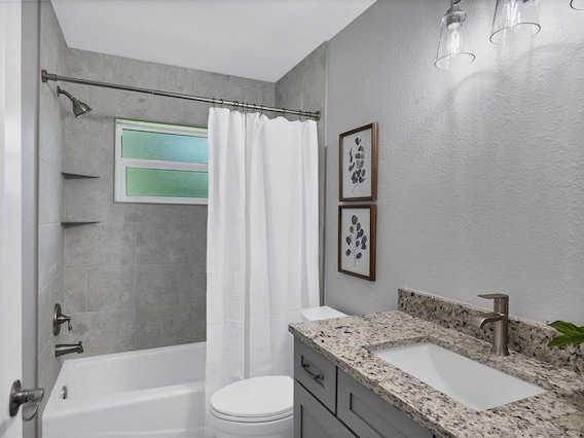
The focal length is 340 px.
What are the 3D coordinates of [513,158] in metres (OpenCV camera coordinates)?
(0.76, -0.21, 1.19)

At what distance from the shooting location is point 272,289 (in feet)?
7.00

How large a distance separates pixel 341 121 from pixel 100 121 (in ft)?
5.61

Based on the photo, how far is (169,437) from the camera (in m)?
1.94

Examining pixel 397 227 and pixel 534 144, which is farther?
pixel 397 227

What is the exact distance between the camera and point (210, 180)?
1.99 m

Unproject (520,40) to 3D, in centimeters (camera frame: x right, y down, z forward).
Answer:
(75, -59, 115)

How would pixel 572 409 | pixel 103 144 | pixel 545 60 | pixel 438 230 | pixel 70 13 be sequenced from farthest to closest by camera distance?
1. pixel 103 144
2. pixel 70 13
3. pixel 438 230
4. pixel 545 60
5. pixel 572 409

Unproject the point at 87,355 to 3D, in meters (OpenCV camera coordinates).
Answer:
(-1.46, 0.98, 2.45)

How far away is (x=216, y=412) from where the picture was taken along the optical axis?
1.61 metres

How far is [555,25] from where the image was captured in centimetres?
107

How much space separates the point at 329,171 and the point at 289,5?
971 millimetres

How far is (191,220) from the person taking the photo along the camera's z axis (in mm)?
2762

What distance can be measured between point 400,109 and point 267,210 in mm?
949

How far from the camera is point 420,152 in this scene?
5.11ft

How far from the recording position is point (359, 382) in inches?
41.0

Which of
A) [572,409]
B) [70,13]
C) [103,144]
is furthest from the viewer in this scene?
[103,144]

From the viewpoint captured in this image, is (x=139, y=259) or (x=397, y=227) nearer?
(x=397, y=227)

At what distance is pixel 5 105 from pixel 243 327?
5.46ft

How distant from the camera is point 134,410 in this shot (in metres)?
1.86

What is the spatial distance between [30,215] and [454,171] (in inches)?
71.7

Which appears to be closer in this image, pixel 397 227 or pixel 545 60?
pixel 545 60

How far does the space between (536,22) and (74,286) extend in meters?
2.83
